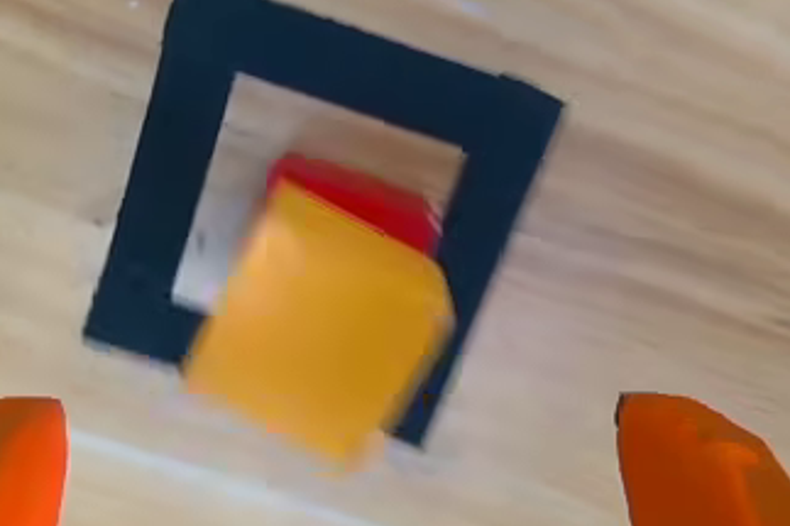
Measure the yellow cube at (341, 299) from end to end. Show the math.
Actual span ≈ 4.6 cm
Opposite edges: (274, 429), (378, 230)
Span in pixels = √((378 − 274)² + (429 − 230)²) = 225 px
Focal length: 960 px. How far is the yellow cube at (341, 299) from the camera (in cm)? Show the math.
Depth = focal length × actual span ÷ span in pixels = 960 × 4.6 ÷ 225 = 19.6 cm
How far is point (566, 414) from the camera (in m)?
0.270
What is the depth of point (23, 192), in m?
0.258
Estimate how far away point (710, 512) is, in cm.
11.8
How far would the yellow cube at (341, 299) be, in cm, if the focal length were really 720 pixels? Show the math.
Depth = focal length × actual span ÷ span in pixels = 720 × 4.6 ÷ 225 = 14.7 cm
